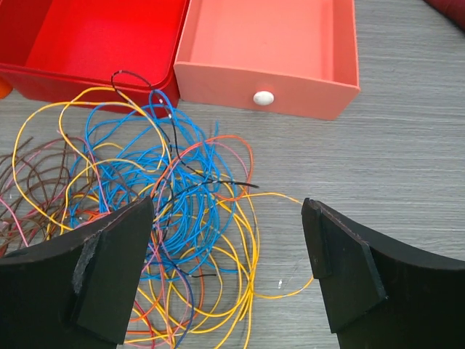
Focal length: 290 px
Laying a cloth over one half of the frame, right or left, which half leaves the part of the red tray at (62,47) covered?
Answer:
left
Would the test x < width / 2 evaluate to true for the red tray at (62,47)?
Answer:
yes
